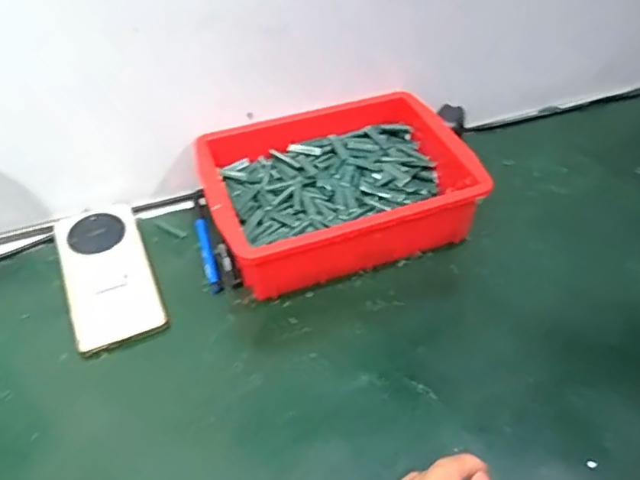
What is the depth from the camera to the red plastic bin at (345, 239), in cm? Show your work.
Edge pixels: (216, 228), (473, 151)
Real span parallel to the image plane ≈ 27.1 cm
Span in pixels = √((473 − 216)² + (228 − 151)²) = 268 px
Focal length ≈ 570 px
Distance from the camera = focal length × real span ÷ span in pixels = 570 × 27.1 ÷ 268 = 57.6 cm
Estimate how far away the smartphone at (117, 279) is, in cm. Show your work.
Edge pixels: (83, 213), (124, 341)
Real span parallel to the image plane ≈ 12.5 cm
Span in pixels = √((124 − 83)² + (341 − 213)²) = 134 px
Distance from the camera = focal length × real span ÷ span in pixels = 570 × 12.5 ÷ 134 = 53.2 cm
